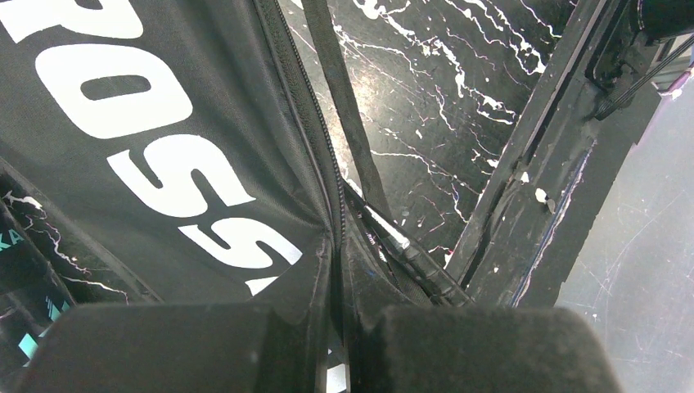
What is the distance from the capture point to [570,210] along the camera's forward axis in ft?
1.25

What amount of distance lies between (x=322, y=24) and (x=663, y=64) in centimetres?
38.0

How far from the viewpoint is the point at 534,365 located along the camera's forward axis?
0.03 m

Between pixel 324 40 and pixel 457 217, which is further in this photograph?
pixel 457 217

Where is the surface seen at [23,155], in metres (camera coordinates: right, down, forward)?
(-0.175, -0.025, 0.193)

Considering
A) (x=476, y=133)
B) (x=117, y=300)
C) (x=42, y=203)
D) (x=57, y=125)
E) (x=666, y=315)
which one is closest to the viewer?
(x=57, y=125)

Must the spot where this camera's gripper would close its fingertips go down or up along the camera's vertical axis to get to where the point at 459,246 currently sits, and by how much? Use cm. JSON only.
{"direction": "down", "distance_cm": 2.7}

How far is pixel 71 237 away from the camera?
227 millimetres

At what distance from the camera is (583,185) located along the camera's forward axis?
0.38m

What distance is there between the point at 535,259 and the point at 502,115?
15.7 centimetres

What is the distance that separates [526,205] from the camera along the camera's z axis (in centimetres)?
36.3

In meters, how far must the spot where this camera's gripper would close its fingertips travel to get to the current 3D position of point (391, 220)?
0.16

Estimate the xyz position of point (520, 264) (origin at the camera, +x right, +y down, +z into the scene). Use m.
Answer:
(0.188, 0.067, 0.370)

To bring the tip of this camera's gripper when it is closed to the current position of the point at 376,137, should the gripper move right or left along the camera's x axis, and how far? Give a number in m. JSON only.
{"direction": "right", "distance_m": 0.032}

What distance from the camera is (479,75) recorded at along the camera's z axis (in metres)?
0.32

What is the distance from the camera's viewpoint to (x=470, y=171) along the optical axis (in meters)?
0.33

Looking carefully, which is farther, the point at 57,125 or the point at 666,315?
the point at 666,315

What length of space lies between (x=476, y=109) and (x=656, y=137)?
0.27m

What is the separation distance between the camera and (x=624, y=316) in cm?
43.8

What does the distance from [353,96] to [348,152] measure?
0.04 metres

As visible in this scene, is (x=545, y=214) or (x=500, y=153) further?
(x=545, y=214)

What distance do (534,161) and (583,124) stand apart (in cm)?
7.5

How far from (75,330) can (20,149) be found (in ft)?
0.74

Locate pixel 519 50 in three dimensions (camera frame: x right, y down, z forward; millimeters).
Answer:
(168, -141, 331)

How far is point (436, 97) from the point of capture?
0.31 meters

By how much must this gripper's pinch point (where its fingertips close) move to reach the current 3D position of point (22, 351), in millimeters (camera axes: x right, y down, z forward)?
(-160, 60, 30)

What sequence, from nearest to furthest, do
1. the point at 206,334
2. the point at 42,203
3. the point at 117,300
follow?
1. the point at 206,334
2. the point at 42,203
3. the point at 117,300
